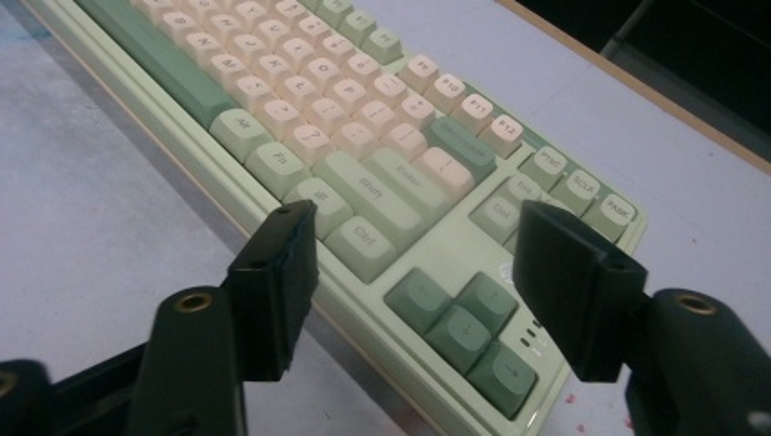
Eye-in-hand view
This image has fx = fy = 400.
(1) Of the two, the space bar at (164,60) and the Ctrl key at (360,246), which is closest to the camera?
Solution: The Ctrl key
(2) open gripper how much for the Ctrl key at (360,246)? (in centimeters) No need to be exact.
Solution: 2 centimeters
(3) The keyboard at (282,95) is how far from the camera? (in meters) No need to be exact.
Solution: 0.18 meters
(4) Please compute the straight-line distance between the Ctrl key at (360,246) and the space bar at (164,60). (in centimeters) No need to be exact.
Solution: 12 centimeters
